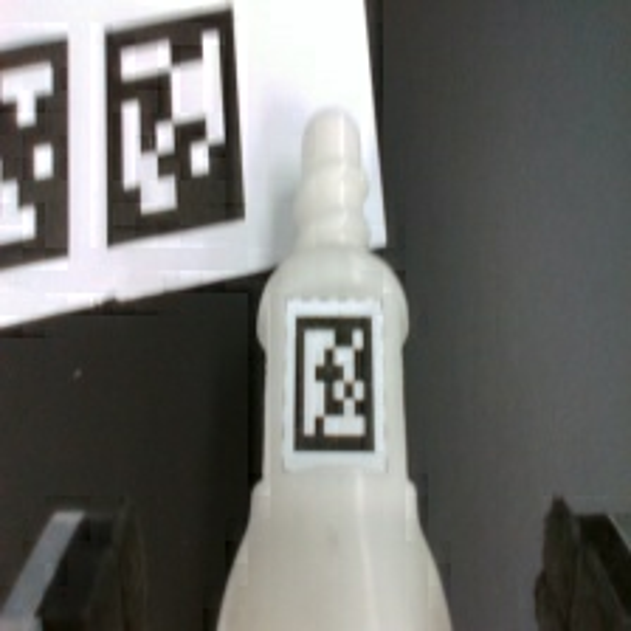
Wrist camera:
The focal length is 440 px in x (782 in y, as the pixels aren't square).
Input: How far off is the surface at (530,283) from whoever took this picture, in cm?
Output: 15.7 cm
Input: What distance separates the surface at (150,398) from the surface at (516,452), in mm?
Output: 123 mm
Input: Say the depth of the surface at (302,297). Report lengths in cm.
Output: 11.3 cm
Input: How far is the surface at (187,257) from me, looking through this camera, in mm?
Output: 154 mm
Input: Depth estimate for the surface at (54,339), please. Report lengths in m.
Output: 0.149 m
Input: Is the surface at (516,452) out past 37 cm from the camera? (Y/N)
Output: N
